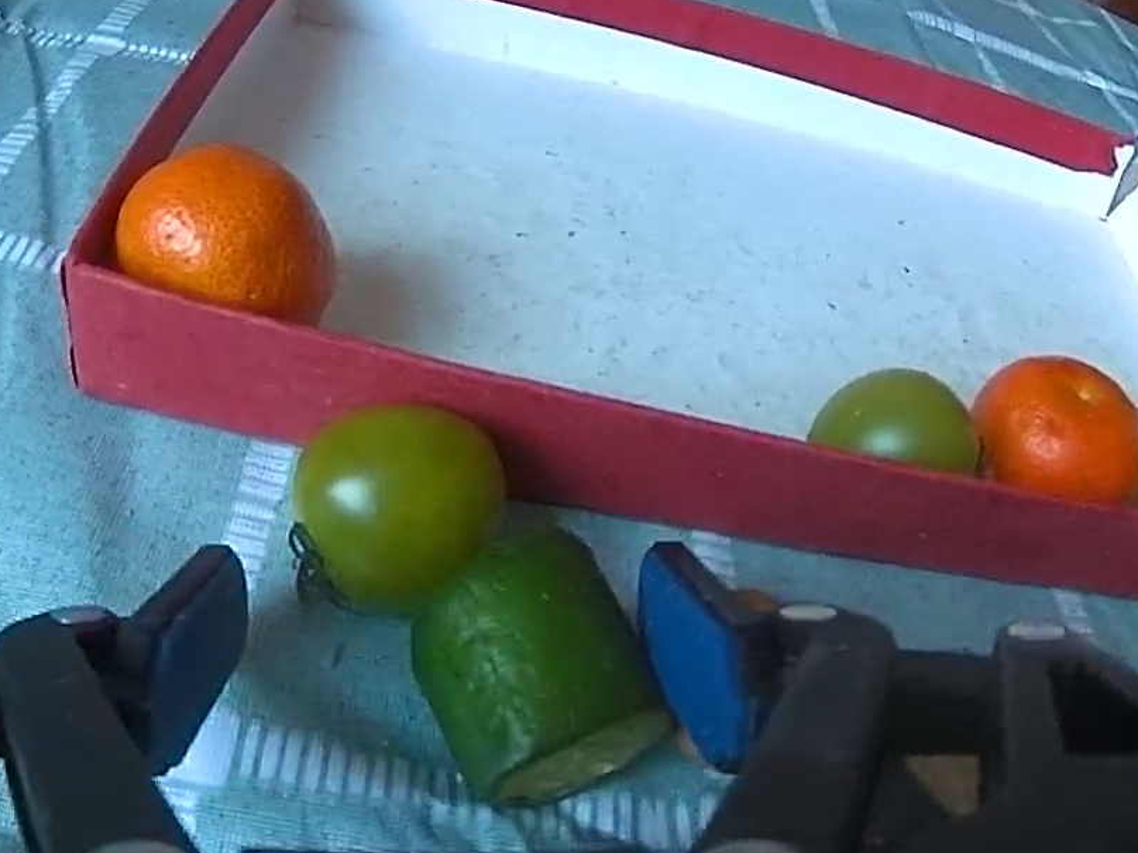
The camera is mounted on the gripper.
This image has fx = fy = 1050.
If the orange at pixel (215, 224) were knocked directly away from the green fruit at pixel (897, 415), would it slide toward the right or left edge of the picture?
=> left
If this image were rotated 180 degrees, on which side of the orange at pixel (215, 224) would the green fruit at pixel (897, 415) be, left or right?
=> left
